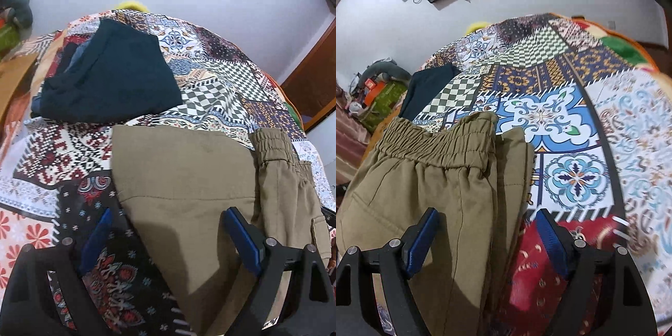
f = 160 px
Q1. What's the spatial distance between the surface at (402, 130) and the pants seen at (429, 186)?
A1. 100 mm

Q2. Find the distance between the surface at (435, 224) and the surface at (495, 260).
A2. 50 mm

Q3. Say the depth of the pants seen at (429, 186).
A3. 131 mm

Q4. Tell me if the surface at (435, 224) is beyond 200 mm from the camera. (yes/no)
A4. no

